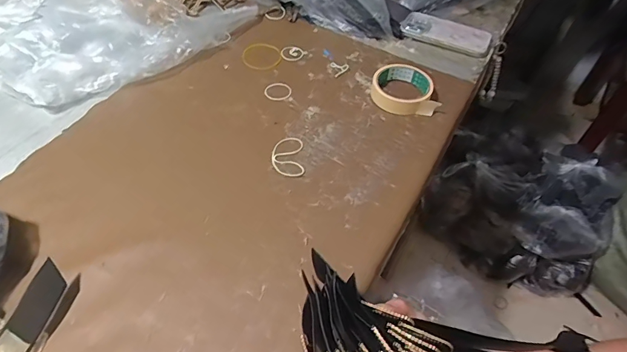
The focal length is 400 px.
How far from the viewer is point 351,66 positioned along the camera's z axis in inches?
26.41

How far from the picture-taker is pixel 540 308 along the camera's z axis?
114.5 centimetres

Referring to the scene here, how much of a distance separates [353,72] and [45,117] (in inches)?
18.46

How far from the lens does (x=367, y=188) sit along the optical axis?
0.51 meters

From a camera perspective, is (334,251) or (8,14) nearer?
(334,251)

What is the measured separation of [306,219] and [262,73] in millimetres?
297

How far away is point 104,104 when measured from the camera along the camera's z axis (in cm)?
59.8

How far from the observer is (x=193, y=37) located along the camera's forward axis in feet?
2.23

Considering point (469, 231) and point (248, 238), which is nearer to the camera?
point (248, 238)

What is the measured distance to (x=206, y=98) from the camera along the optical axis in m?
0.62

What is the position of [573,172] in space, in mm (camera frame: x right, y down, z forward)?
(703, -11, 1086)

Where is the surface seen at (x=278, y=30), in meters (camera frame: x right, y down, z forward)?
(-0.065, -0.270, 0.746)

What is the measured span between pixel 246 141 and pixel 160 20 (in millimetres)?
283

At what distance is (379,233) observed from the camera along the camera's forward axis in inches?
18.55

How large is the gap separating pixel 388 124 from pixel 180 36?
1.226 feet

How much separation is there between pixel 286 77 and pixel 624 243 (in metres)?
1.00

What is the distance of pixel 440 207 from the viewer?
4.014ft

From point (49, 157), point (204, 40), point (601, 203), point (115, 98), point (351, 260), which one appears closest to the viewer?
point (351, 260)

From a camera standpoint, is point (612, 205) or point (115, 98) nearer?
point (115, 98)

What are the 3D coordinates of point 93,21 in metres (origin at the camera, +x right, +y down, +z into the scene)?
(-0.353, -0.248, 0.645)

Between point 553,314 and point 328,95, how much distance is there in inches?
38.36

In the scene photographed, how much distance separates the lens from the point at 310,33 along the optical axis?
742 millimetres

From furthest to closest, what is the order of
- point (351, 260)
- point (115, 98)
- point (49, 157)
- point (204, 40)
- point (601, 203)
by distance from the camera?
point (601, 203)
point (204, 40)
point (115, 98)
point (49, 157)
point (351, 260)
